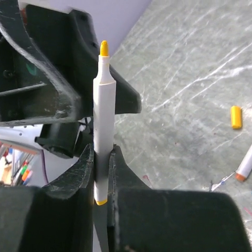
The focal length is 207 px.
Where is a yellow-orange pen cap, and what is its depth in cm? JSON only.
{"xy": [237, 117], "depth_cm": 28.7}
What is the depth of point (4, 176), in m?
2.33
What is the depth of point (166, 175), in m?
0.35
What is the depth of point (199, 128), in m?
0.33
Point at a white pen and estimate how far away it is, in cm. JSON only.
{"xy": [100, 116], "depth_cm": 11.1}
